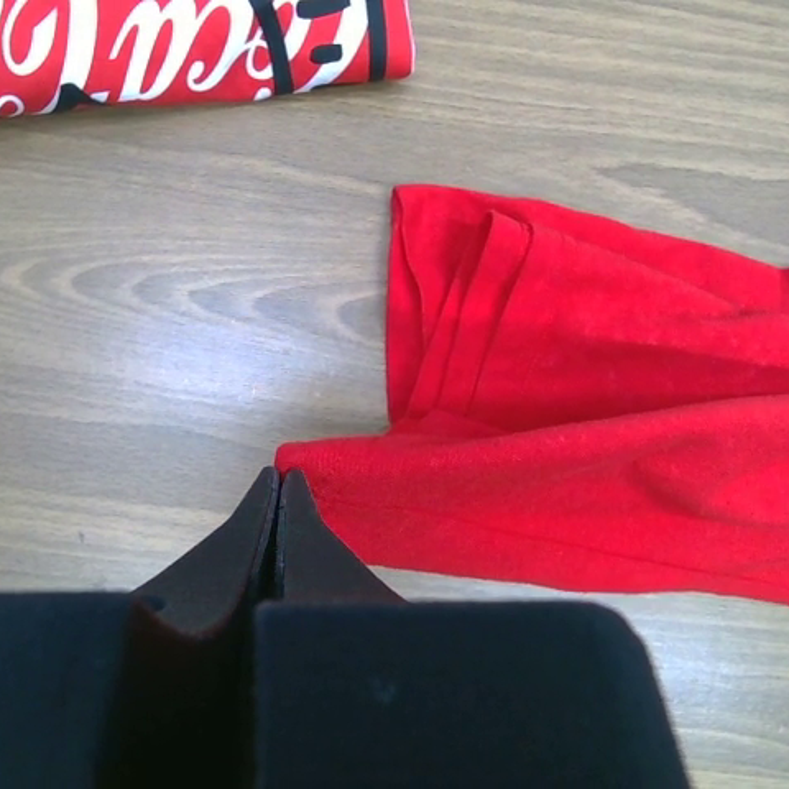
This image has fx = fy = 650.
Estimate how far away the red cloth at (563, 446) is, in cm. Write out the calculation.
Physical span ≈ 15.7 cm
Endpoints: (546, 585), (593, 216)
Apparent span = √((593 − 546)² + (585 − 216)²) = 372 px
Depth = focal length × physical span ÷ apparent span = 650 × 15.7 ÷ 372 = 27.4 cm
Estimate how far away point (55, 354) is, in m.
0.270
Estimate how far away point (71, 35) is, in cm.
23.4
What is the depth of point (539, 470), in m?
0.259
